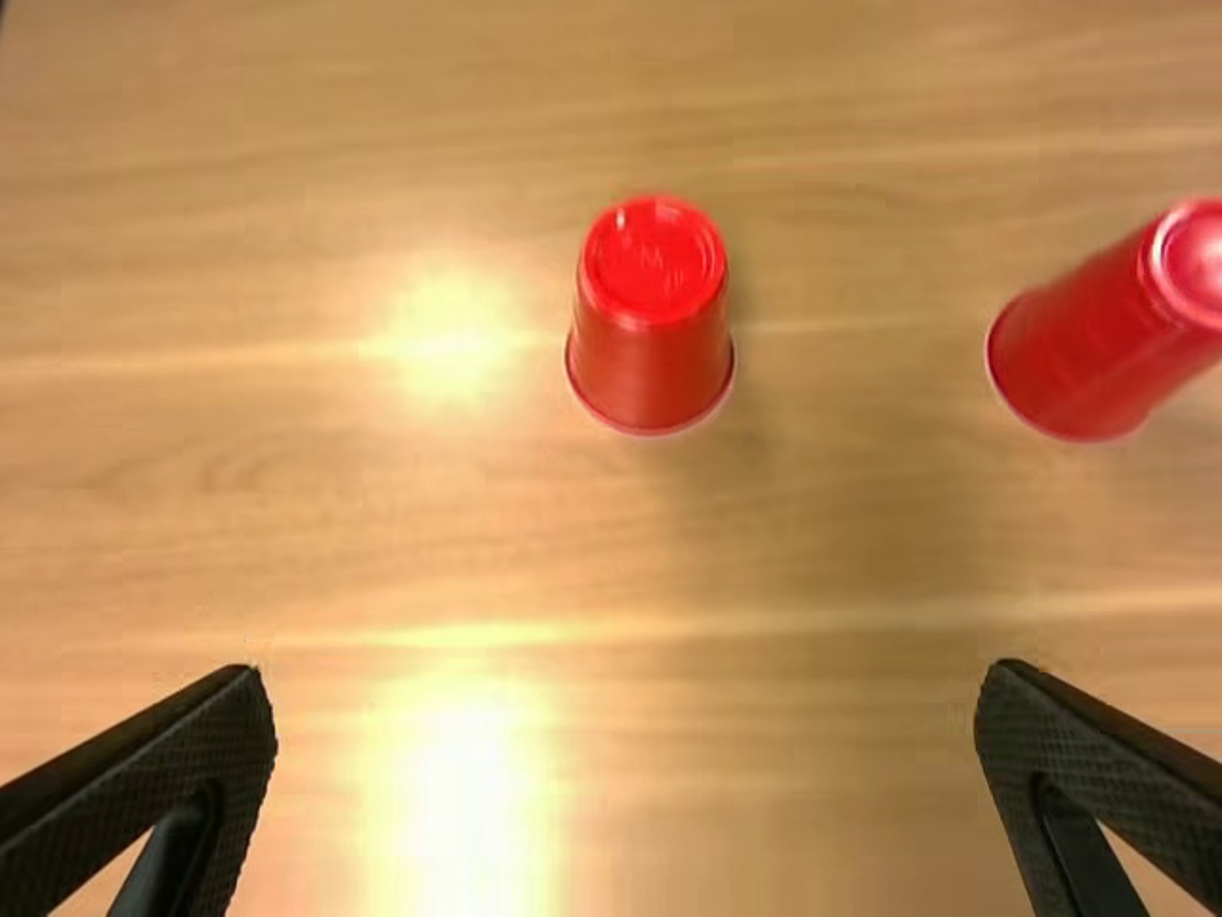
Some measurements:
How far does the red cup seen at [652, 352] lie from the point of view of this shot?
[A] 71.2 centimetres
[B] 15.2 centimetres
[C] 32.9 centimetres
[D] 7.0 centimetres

[C] 32.9 centimetres

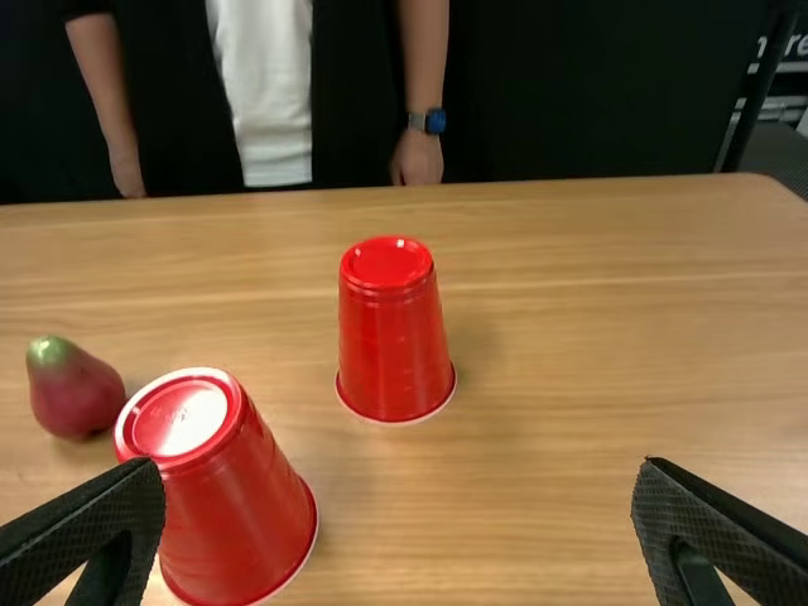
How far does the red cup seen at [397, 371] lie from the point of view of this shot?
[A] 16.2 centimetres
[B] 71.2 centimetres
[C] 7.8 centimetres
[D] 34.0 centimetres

[D] 34.0 centimetres

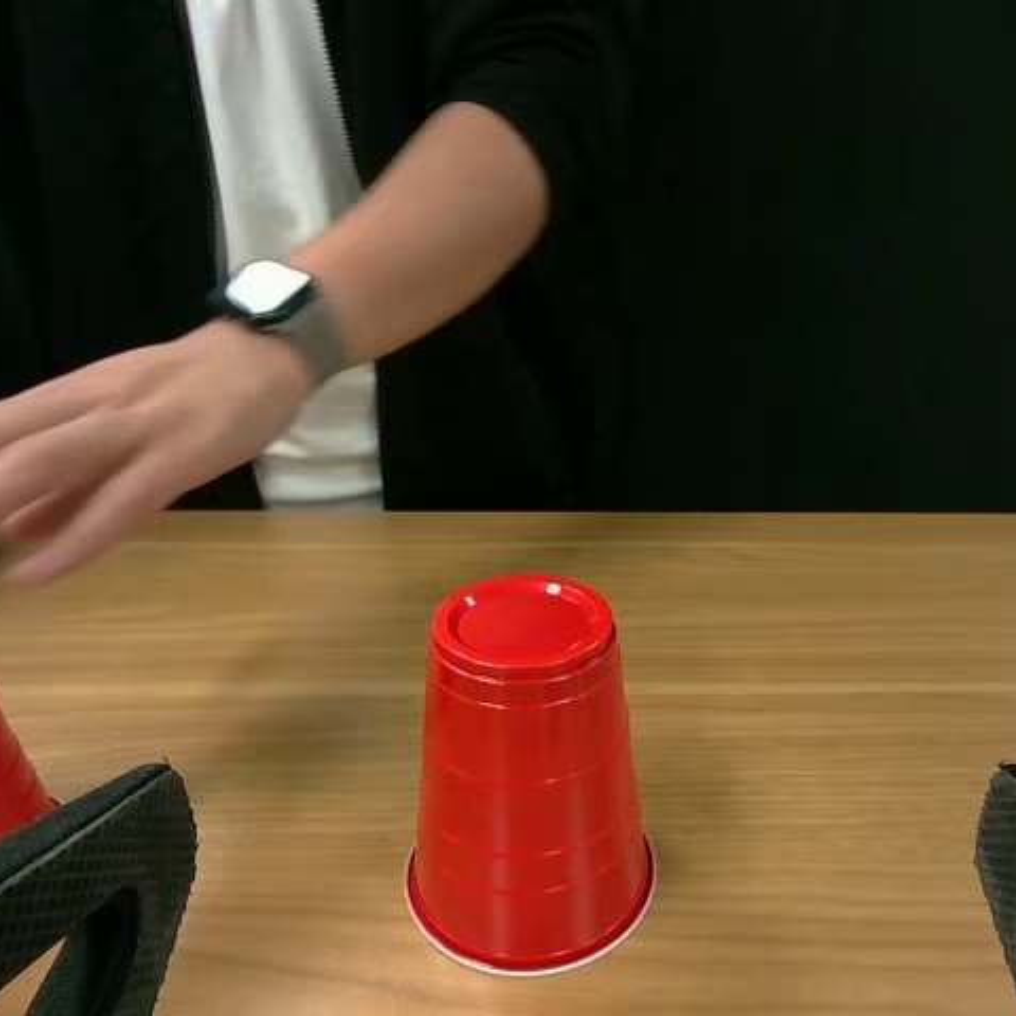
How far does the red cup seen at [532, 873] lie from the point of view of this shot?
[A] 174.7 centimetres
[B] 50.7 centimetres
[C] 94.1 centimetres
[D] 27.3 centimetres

[D] 27.3 centimetres

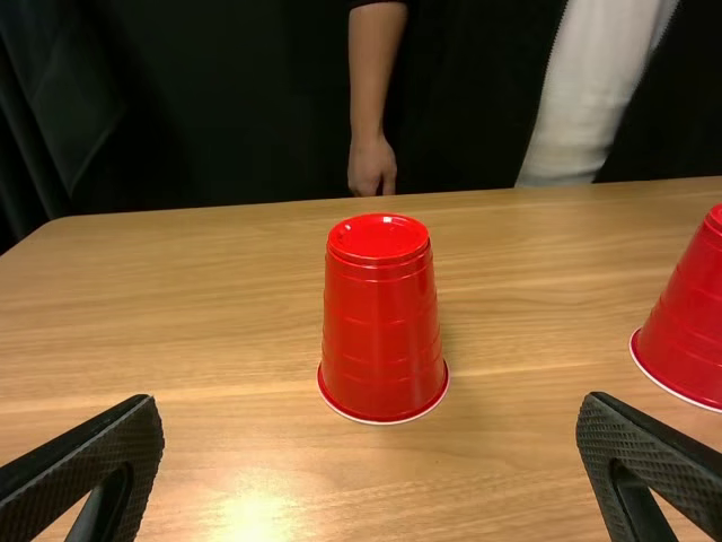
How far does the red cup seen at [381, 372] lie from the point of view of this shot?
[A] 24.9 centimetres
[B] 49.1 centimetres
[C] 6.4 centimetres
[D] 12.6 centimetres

[A] 24.9 centimetres

